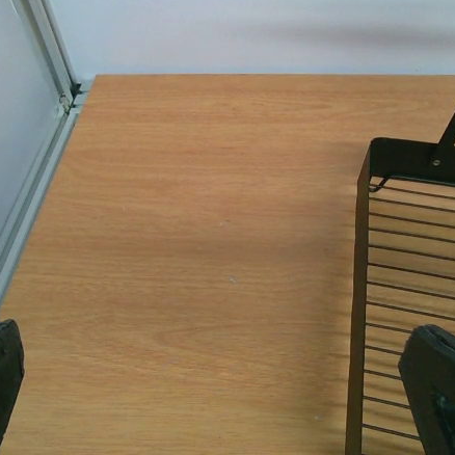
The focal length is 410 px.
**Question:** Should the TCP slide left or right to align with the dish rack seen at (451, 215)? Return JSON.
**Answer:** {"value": "right"}

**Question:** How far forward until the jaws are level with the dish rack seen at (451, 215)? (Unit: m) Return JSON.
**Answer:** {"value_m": 0.276}

